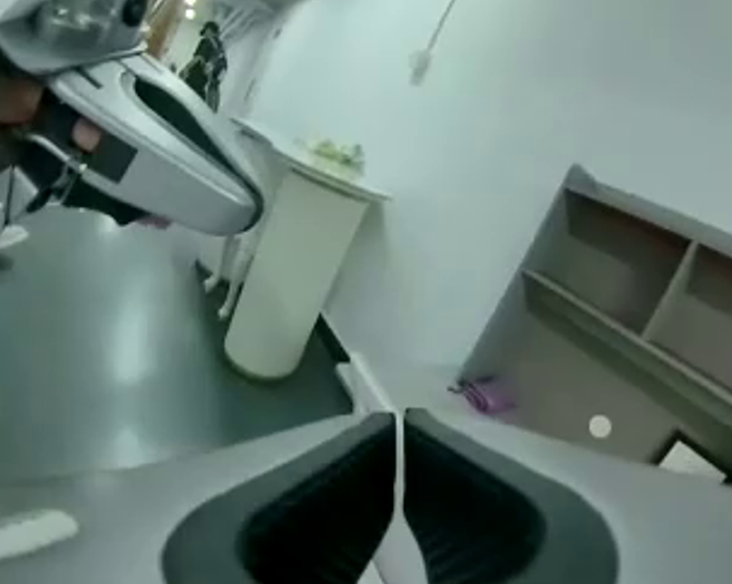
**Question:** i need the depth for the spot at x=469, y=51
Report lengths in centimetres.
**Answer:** 116.2 centimetres

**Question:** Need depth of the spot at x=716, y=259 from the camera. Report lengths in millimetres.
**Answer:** 521 millimetres

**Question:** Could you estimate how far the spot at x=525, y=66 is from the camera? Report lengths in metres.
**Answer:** 0.956 metres

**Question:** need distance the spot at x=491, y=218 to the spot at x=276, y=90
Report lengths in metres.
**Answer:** 2.909 metres

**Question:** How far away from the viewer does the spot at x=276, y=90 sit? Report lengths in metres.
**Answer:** 3.068 metres

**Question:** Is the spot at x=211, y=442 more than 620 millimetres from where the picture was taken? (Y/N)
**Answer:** Y

